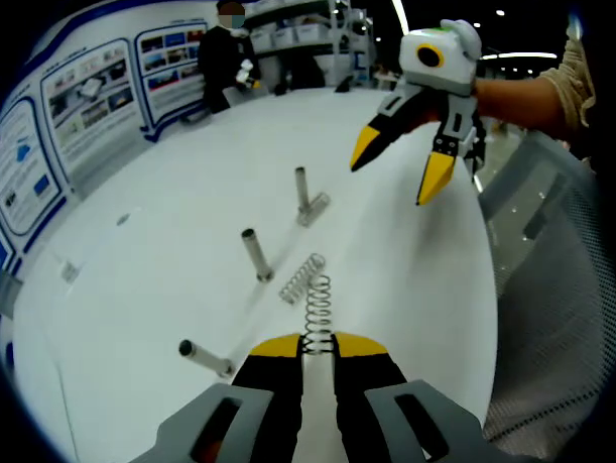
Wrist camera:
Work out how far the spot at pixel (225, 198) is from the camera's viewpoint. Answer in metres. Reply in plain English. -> Relative to the camera, the spot at pixel (225, 198) sits at a depth of 0.31 metres.
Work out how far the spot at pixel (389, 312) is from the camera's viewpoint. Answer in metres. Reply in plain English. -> Relative to the camera, the spot at pixel (389, 312) sits at a depth of 0.16 metres.
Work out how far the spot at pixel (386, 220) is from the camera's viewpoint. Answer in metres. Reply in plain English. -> Relative to the camera, the spot at pixel (386, 220) sits at a depth of 0.24 metres.
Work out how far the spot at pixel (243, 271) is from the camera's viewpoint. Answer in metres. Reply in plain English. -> Relative to the camera, the spot at pixel (243, 271) sits at a depth of 0.21 metres.
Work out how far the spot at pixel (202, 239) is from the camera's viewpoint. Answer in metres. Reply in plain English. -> Relative to the camera, the spot at pixel (202, 239) sits at a depth of 0.25 metres.
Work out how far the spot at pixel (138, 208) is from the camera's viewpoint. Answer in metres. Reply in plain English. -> Relative to the camera, the spot at pixel (138, 208) sits at a depth of 0.34 metres.
